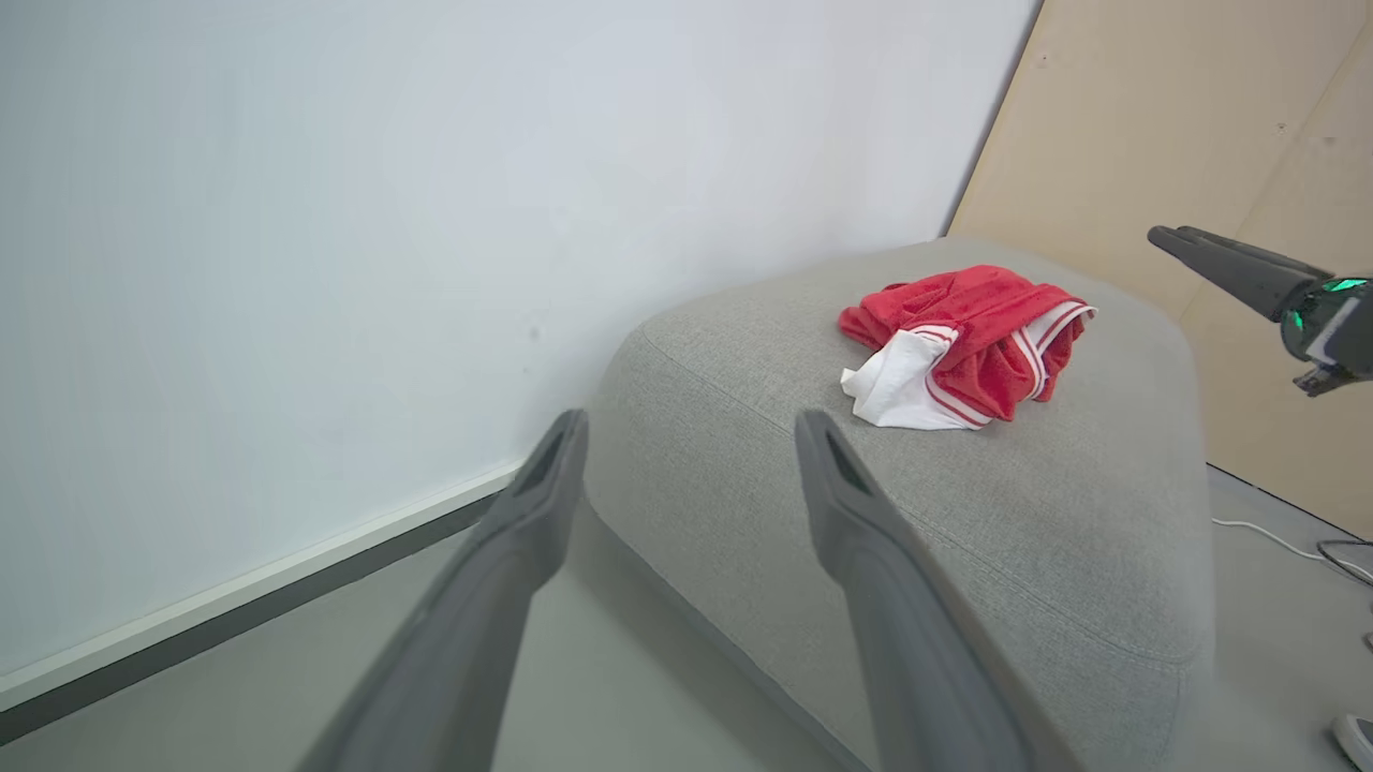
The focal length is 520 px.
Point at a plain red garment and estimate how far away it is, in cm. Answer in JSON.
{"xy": [1013, 317], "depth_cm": 40.7}
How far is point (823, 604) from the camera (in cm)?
40.2
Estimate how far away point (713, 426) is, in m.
0.450
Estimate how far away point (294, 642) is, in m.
0.502
